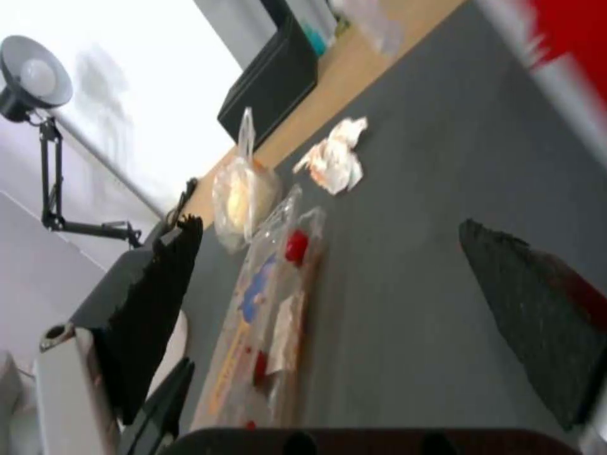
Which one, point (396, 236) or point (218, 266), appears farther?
point (218, 266)

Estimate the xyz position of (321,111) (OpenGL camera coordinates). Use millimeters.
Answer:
(27, 145, -512)

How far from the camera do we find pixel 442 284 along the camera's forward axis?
21.5 cm

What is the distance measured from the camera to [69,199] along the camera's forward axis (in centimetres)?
104.6

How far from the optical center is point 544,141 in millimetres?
214

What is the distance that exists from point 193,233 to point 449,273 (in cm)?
17.4

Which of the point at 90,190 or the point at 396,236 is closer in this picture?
the point at 396,236

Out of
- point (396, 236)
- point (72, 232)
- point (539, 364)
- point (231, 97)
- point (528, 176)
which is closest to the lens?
point (539, 364)

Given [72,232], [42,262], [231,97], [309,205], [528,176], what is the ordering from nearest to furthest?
1. [528,176]
2. [309,205]
3. [231,97]
4. [72,232]
5. [42,262]

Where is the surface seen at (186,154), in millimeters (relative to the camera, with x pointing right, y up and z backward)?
(-350, 163, -911)

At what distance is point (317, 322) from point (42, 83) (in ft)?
2.500

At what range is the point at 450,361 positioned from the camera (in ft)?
0.616

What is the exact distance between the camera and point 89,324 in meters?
0.073

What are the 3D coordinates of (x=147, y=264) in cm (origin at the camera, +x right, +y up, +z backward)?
(-4.7, -0.8, -9.1)

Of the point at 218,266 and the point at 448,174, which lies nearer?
the point at 448,174

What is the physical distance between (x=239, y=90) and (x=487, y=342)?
538 mm

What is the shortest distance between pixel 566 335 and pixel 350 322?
0.186 metres

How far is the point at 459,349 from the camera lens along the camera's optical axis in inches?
7.39

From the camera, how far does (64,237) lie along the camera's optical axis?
115.3 centimetres

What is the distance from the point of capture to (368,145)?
360mm

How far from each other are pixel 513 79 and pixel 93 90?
0.969 m

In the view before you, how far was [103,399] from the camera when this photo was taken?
0.070 metres
